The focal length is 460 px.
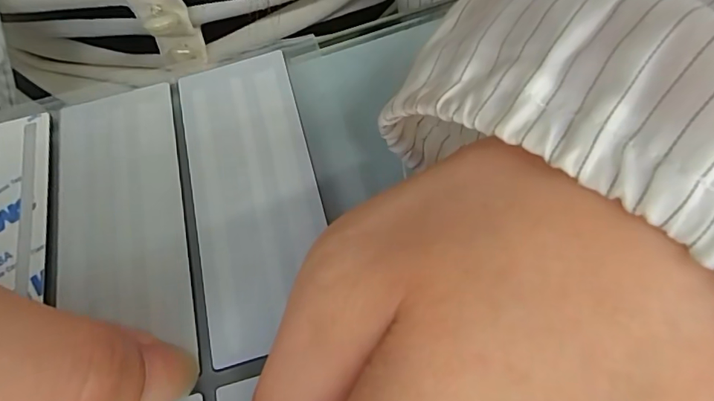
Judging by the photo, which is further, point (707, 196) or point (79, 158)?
point (79, 158)

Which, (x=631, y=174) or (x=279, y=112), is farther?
(x=279, y=112)

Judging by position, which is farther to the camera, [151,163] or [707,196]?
[151,163]

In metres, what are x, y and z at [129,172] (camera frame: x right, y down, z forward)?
(-0.068, -0.008, 0.138)

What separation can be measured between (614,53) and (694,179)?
2.3 cm

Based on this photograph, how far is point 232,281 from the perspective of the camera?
4.76 inches

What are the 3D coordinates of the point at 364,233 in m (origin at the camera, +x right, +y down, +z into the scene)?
(0.001, 0.005, 0.070)

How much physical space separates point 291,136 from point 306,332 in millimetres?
78

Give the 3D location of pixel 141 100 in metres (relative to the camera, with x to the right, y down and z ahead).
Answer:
(-0.070, -0.032, 0.149)

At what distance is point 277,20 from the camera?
23.6 centimetres

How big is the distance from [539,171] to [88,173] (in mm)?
129

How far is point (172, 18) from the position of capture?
0.629ft

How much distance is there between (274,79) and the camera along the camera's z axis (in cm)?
14.7

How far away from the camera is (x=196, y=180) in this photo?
0.444 ft

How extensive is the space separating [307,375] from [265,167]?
75mm

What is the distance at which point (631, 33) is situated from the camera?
7.0cm

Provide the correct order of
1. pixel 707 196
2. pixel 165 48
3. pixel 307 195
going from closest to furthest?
pixel 707 196, pixel 307 195, pixel 165 48

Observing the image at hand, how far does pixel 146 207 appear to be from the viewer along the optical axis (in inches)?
5.22

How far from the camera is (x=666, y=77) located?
0.213 feet

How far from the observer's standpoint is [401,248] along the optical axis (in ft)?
0.215

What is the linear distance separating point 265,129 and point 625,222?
0.103 meters

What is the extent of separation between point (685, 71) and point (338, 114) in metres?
0.102

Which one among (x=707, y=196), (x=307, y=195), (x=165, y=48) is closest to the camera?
(x=707, y=196)
